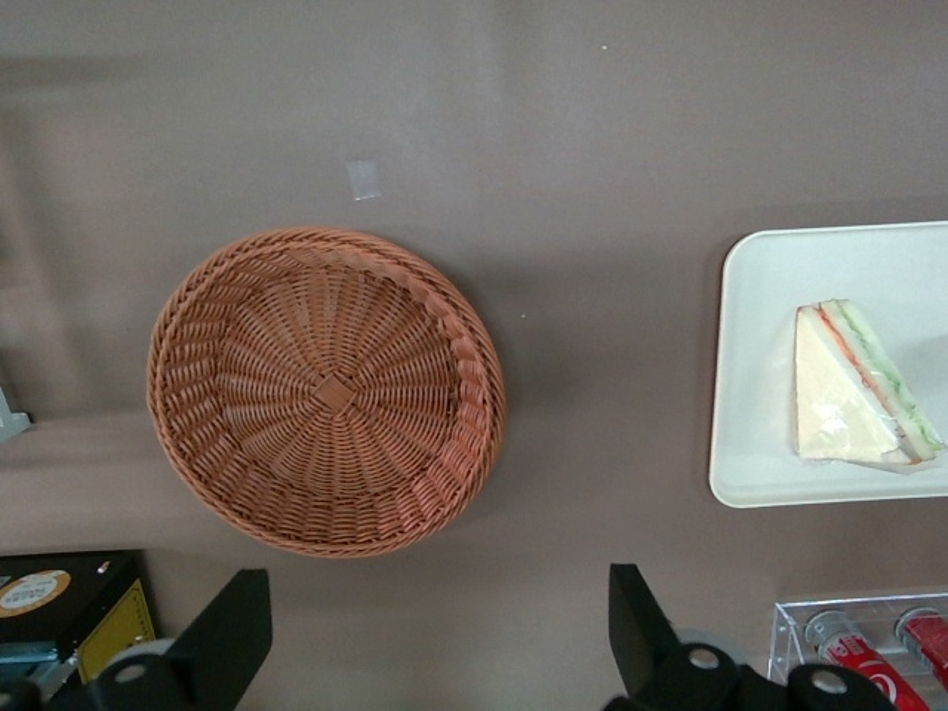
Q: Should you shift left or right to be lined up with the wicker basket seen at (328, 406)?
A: Hmm, left.
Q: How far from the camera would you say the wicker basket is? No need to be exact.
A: The camera is 520 mm from the wicker basket.
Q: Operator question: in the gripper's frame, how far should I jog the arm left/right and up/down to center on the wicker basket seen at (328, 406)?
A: Move the gripper 122 mm left and 45 mm down.
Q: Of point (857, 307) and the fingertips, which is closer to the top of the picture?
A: Point (857, 307) is nearer the top of the picture than the fingertips.
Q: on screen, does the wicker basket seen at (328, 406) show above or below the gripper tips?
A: The wicker basket seen at (328, 406) appears above the gripper tips in the image.
